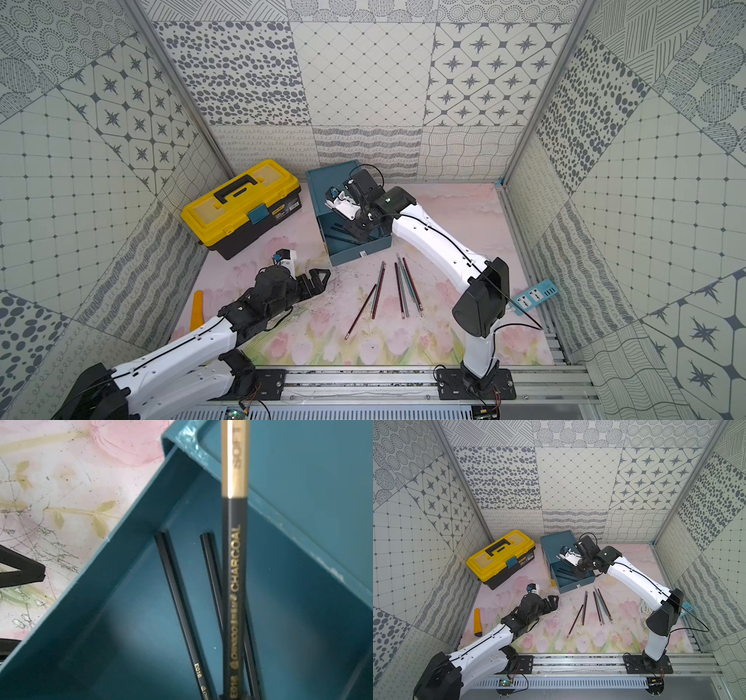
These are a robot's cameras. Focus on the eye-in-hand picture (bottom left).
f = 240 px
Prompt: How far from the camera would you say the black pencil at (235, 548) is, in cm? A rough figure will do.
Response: roughly 7 centimeters

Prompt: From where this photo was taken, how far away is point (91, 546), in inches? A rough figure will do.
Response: roughly 13 inches

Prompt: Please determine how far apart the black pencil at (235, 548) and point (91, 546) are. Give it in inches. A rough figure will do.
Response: roughly 12 inches

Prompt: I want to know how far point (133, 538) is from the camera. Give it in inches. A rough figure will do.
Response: roughly 6 inches

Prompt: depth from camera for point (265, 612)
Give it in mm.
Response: roughly 168 millimeters

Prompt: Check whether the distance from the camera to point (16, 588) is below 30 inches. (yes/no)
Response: yes

